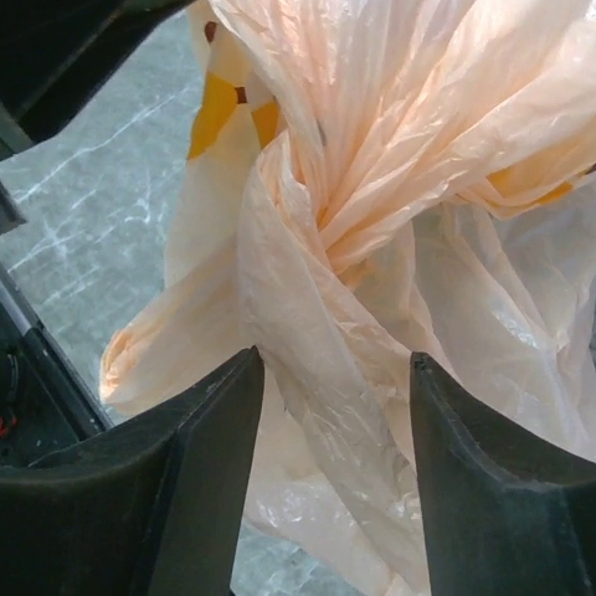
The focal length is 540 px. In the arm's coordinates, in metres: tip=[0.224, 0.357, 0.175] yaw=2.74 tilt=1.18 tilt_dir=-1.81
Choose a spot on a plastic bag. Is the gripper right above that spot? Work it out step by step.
Plastic bag: pixel (401, 163)
Spot straight below the gripper: (332, 363)
Error right in the image ≈ 0.028 m
Error up in the image ≈ 0.044 m
Image right, in the arm's axes = (cos(yaw), sin(yaw)) = (cos(2.74), sin(2.74)) = (-0.920, 0.391)
Image up, in the arm's axes = (-sin(yaw), cos(yaw)) = (-0.391, -0.920)
Move = error right × image right + error up × image up = 0.028 × (-0.920, 0.391) + 0.044 × (-0.391, -0.920) = (-0.043, -0.030) m
Target = tip + move = (0.224, 0.357) + (-0.043, -0.030) = (0.181, 0.327) m
Distance to move = √((-0.043)² + (-0.030)²) = 0.052 m
Lined up (within 0.02 m)? 0.052 ≥ 0.02, so no
